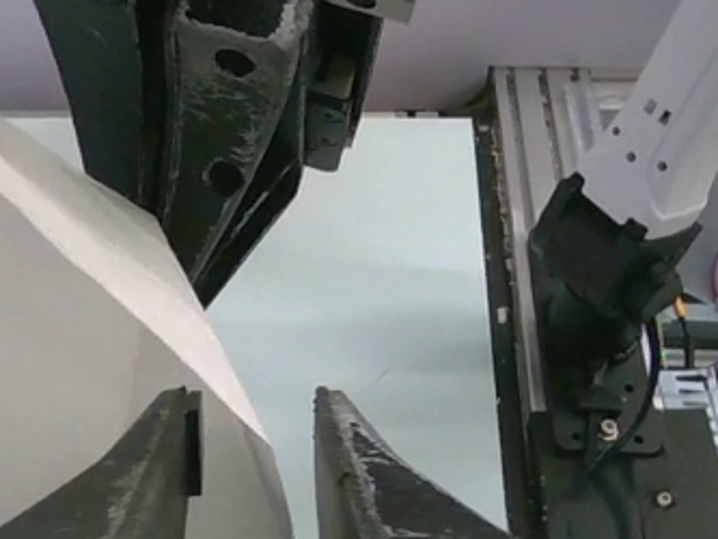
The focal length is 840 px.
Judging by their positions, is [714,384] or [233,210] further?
[714,384]

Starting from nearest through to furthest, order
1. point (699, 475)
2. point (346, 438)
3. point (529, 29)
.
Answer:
1. point (346, 438)
2. point (699, 475)
3. point (529, 29)

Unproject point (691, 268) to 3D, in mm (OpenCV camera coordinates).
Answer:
(256, 0, 686)

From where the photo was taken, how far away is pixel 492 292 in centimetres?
67.2

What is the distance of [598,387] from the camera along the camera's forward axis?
1.947ft

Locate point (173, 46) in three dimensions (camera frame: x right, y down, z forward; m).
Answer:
(-0.037, -0.044, 0.166)

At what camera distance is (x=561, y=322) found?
0.601 metres

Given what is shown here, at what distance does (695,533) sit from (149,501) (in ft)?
1.716

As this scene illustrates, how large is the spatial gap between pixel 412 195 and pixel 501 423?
22.7cm

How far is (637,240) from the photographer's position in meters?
0.500

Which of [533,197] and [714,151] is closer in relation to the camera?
[714,151]

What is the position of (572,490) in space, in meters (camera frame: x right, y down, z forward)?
(0.137, 0.144, 0.559)

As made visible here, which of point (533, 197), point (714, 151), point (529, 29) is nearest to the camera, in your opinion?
point (714, 151)

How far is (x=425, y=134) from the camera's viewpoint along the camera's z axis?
0.790 m

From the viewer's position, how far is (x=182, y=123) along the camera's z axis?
0.180 meters

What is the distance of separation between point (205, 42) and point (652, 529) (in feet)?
1.584

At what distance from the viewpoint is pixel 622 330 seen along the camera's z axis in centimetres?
58.3

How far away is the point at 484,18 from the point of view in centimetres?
80.1

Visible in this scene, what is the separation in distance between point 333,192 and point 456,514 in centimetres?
65.4

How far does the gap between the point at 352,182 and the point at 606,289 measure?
28.7 cm

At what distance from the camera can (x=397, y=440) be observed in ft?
1.920

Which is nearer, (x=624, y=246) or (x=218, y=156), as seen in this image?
(x=218, y=156)

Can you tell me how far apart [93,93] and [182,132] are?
0.021 meters
